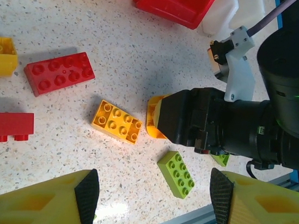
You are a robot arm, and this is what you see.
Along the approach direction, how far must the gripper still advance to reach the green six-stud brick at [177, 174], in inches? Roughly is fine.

Around 6 in to go.

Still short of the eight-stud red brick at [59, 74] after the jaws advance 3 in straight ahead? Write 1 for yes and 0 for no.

1

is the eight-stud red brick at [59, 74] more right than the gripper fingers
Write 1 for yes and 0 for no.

0

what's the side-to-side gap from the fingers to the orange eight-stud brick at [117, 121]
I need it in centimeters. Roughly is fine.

Close to 5 cm left.

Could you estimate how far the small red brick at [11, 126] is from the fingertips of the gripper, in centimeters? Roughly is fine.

Something like 15 cm.

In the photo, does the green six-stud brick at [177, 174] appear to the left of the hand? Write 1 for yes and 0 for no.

0

